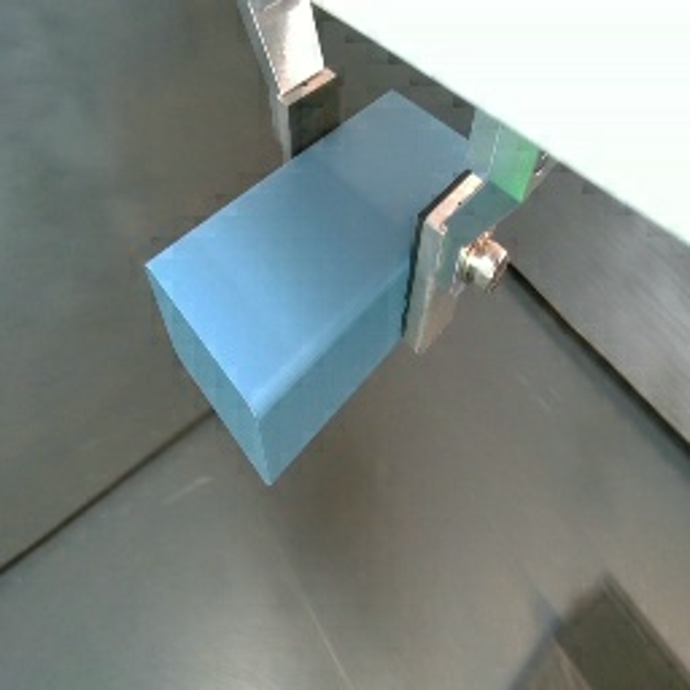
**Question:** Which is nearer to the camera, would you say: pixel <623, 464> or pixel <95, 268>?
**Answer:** Pixel <95, 268> is the nearer one.

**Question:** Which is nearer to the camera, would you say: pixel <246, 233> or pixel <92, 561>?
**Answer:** Pixel <246, 233> is the nearer one.

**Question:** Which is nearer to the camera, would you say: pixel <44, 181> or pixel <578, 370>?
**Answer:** Pixel <44, 181> is the nearer one.

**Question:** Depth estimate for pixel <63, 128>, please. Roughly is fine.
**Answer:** Roughly 23 cm from the viewpoint.

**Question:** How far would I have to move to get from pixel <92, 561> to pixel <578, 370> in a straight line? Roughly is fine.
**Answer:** 34 cm

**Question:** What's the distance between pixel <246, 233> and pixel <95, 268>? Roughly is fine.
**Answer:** Straight line: 16 cm.

